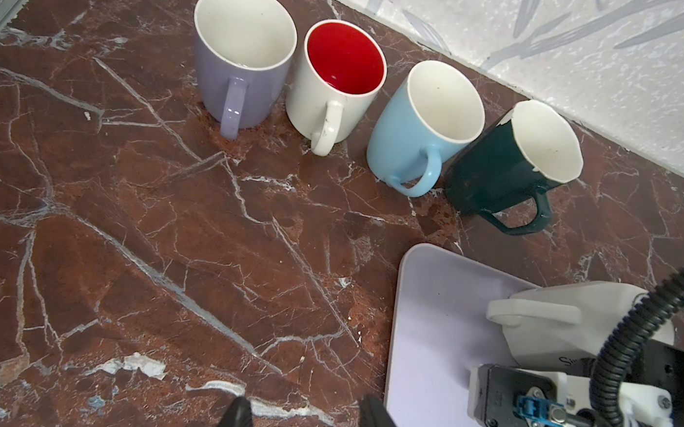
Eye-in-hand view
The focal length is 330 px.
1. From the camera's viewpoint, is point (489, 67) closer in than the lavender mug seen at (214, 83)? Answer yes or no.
no
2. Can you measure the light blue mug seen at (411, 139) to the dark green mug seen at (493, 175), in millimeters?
97 mm
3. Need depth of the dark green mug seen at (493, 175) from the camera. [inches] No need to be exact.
14 in
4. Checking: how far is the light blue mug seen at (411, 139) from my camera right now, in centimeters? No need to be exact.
31 cm
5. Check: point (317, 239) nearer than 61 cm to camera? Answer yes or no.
yes
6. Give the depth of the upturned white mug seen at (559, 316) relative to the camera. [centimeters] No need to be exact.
32 cm
